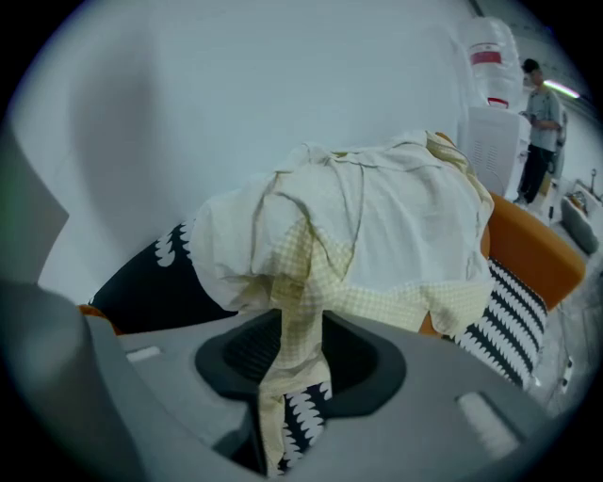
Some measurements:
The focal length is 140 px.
| direct distance the point at (x=389, y=156)–the cloth seen at (x=376, y=216) | 4 inches. |
| farther from lens, the point at (x=360, y=284) or the point at (x=389, y=156) | The point at (x=389, y=156). |
| the cloth seen at (x=376, y=216) depth (from camera) | 5 inches. |
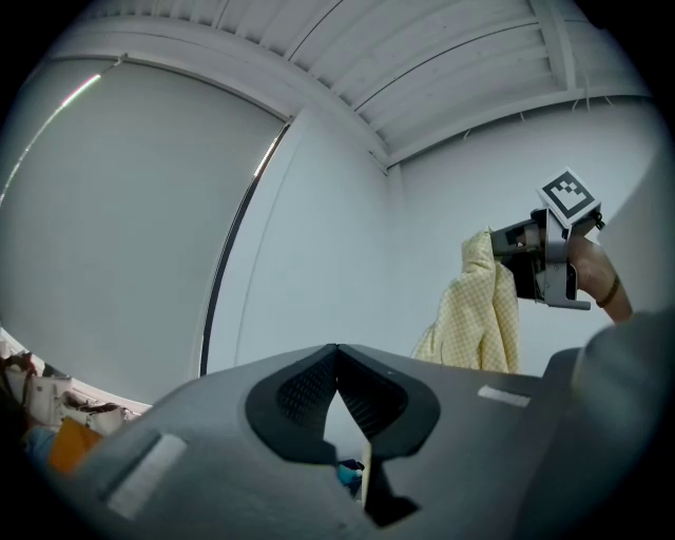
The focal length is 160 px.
| direct distance the wall seen at (x=316, y=243)–the point at (x=310, y=196) | 10 inches. |
| farther from lens, the point at (x=389, y=140) or the point at (x=310, y=196) | The point at (x=389, y=140). |
| the wall seen at (x=316, y=243) depth (from camera) | 30 inches. |
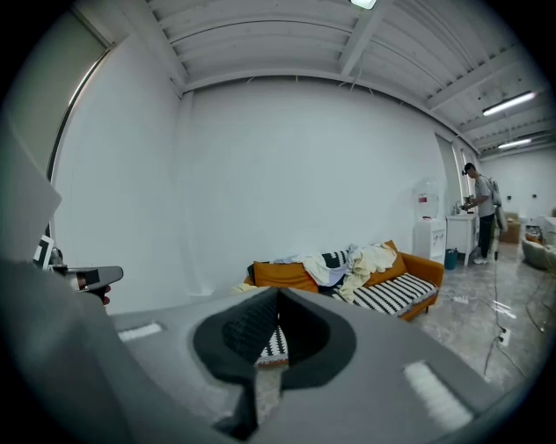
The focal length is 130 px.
| direct distance the point at (x=325, y=161)–the point at (x=404, y=212) | 47 inches. |
| the point at (x=221, y=229) depth (from camera) | 48 inches. |
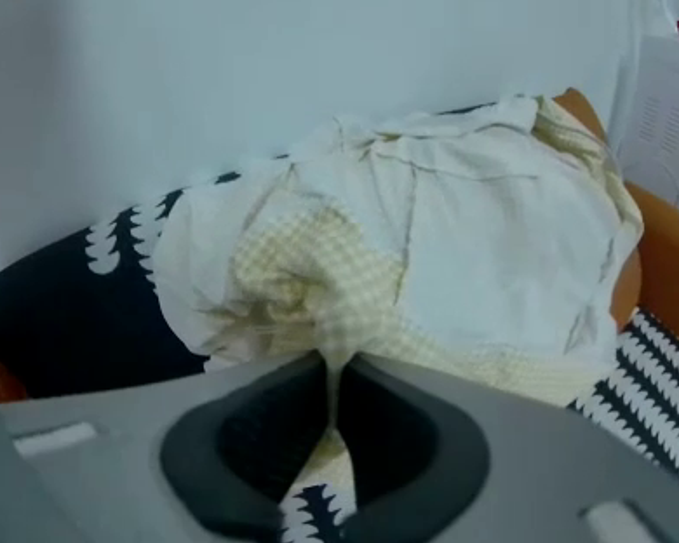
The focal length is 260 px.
| direct distance the point at (x=483, y=70)–the point at (x=408, y=275) | 15 inches. |
| the point at (x=483, y=70) depth (from camera) | 12 inches. |
